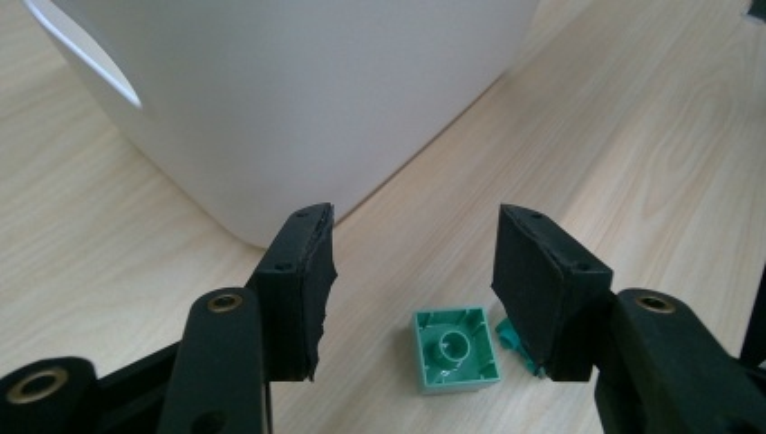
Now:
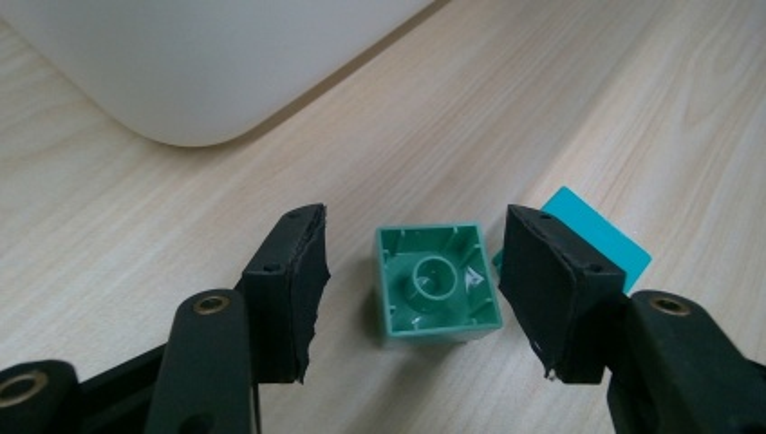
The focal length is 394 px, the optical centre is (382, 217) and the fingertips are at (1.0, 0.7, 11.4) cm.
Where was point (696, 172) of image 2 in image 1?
[652, 254]
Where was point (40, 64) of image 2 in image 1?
[167, 183]
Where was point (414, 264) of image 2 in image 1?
[440, 336]
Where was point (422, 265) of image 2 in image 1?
[445, 337]
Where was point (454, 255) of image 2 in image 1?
[467, 327]
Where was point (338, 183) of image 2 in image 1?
[382, 271]
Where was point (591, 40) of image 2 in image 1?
[570, 146]
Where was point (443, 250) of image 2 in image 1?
[459, 323]
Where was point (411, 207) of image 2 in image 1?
[434, 288]
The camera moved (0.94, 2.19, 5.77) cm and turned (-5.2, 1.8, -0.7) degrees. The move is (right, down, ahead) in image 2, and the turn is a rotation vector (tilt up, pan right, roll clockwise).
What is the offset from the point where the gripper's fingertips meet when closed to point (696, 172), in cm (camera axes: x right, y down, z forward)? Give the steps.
Same point in image 1: (652, 254)
Lens distortion: small
With the camera's turn undone = (652, 254) rotated by (5.2, -1.8, 0.7) degrees = (633, 221)
Shift in x = 633 − 696 = -63 px
Pixels from centre = 633 − 382 = 251 px
Depth = (focal length × move right − pixels from centre × move ahead) ÷ shift = (394 × 0.94 − 251 × 5.77) ÷ (-63) = (370.36 − 1448.27) ÷ (-63) = -1077.91 ÷ (-63) = 17.1 cm
Right of the camera ≈ 13.8 cm
Down from the camera ≈ -2.0 cm
From the fingertips = (right, down, depth) − fingertips = (13.8, -2.0, 17.1) − (1.0, 0.7, 11.4) = (12.8, -2.7, 5.7) cm
Would closing now pinch that exact spot? no
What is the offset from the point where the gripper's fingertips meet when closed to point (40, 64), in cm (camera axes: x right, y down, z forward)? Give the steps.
Same point in image 1: (167, 183)
Lens distortion: small
With the camera's turn undone = (167, 183) rotated by (5.2, -1.8, 0.7) degrees = (148, 143)
Shift in x = 148 − 40 = 108 px
Pixels from centre = 148 − 382 = -234 px
Depth = (focal length × move right − pixels from centre × move ahead) ÷ shift = (394 × 0.94 − (-234) × 5.77) ÷ 108 = (370.36 − (-1350.18)) ÷ 108 = 1720.54 ÷ 108 = 15.9 cm
Right of the camera ≈ -14.0 cm
Down from the camera ≈ -6.2 cm
From the fingertips = (right, down, depth) − fingertips = (-14.0, -6.2, 15.9) − (1.0, 0.7, 11.4) = (-15.0, -6.9, 4.5) cm
Would closing now pinch that exact spot? no
